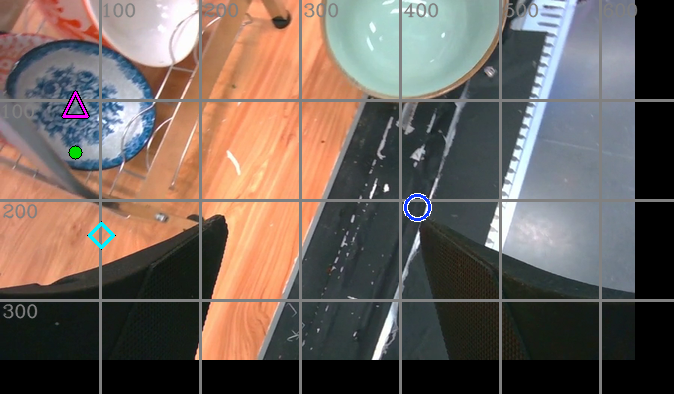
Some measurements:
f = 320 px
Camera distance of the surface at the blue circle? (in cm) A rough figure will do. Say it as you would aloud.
twenty-nine centimetres
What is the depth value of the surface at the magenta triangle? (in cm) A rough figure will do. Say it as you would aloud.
thirty-three centimetres
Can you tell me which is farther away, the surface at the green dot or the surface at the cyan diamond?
the surface at the cyan diamond
